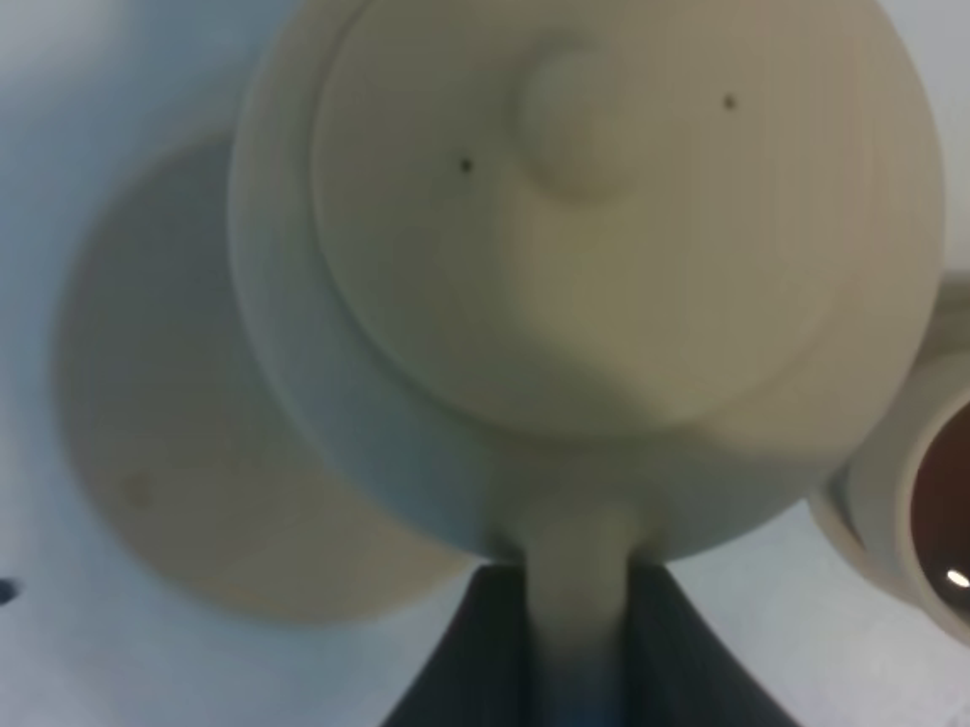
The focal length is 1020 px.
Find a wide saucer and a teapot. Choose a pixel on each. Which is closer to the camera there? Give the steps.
Wide saucer: pixel (161, 437), depth ≈ 22.7 cm
Teapot: pixel (591, 233), depth ≈ 10.4 cm
Depths: 10.4 < 22.7
Closer: teapot
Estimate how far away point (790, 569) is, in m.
0.228
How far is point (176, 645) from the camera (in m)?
0.238
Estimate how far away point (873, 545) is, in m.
0.214
